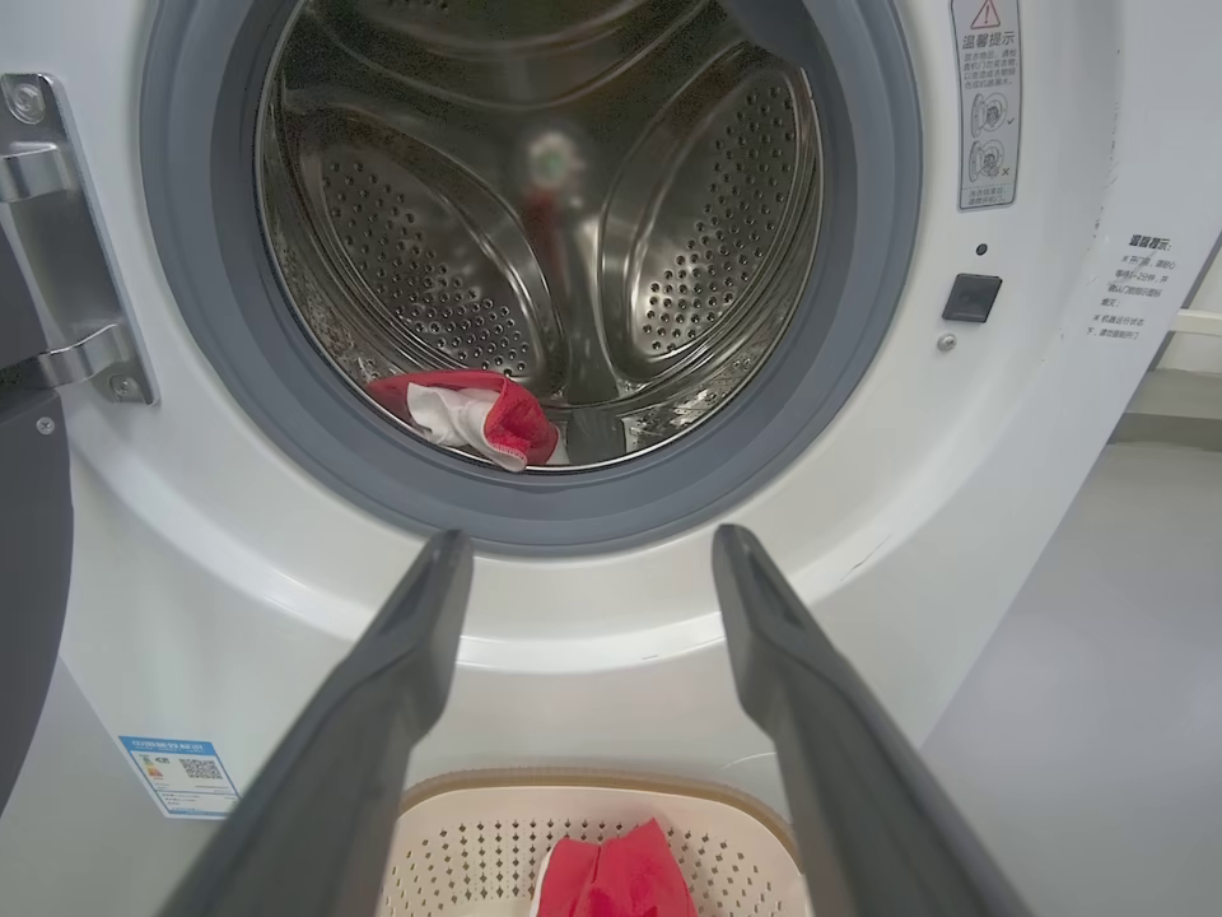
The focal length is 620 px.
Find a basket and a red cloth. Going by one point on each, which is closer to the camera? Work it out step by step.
Basket: at (485, 819), depth ≈ 41.9 cm
Red cloth: at (610, 880), depth ≈ 35.7 cm
Depths: 35.7 < 41.9
Answer: red cloth
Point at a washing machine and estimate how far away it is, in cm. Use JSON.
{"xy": [27, 462], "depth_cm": 23.9}
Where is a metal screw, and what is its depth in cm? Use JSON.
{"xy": [27, 106], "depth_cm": 22.4}
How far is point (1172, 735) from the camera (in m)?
0.61
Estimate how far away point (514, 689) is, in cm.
39.5
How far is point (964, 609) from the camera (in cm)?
36.9
